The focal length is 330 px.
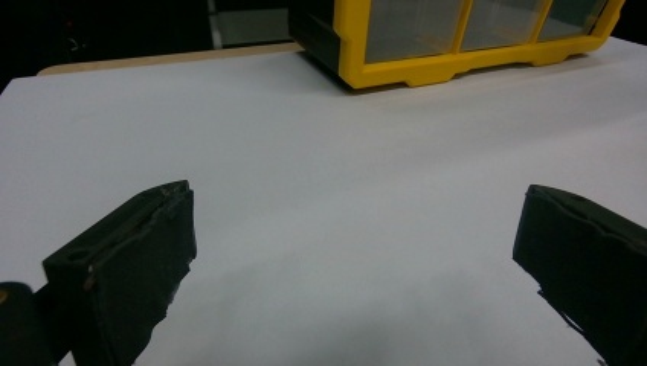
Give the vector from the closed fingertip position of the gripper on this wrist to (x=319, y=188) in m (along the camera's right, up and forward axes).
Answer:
(-0.012, 0.004, 0.095)

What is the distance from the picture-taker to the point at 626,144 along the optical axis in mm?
267

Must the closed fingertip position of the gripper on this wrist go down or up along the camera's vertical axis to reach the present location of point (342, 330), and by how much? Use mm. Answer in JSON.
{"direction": "down", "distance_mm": 54}

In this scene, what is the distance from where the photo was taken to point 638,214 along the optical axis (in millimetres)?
202

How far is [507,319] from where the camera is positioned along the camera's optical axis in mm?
144

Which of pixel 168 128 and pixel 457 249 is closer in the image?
pixel 457 249

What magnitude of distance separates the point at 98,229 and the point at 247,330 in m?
0.088

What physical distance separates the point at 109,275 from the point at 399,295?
12.3 cm

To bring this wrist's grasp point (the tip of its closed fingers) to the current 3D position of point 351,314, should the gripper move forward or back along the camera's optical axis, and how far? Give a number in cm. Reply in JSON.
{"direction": "forward", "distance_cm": 3.0}

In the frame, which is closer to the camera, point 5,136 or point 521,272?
point 521,272

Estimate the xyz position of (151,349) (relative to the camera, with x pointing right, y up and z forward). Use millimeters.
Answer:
(-67, -65, 128)

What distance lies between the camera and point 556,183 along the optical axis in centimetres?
22.3

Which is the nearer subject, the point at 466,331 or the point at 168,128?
the point at 466,331

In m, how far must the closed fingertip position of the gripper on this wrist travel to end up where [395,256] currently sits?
0.069

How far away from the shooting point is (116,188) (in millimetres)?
200

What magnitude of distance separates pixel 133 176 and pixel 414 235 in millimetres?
176

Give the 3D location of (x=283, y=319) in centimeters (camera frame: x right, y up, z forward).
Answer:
(-1.7, -5.8, 14.0)

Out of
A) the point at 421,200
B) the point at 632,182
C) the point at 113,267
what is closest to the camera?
the point at 113,267

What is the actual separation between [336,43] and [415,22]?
82mm

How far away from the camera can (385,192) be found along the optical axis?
0.681 feet

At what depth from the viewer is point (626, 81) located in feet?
1.247

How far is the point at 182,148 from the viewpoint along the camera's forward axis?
0.236 m

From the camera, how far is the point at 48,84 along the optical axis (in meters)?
0.308

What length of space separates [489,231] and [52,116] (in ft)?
1.081

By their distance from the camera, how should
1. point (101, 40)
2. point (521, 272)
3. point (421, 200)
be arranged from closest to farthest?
point (521, 272) < point (421, 200) < point (101, 40)

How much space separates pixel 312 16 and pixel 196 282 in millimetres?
277

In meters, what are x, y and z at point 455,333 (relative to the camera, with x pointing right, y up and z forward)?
(0.055, -0.063, 0.139)
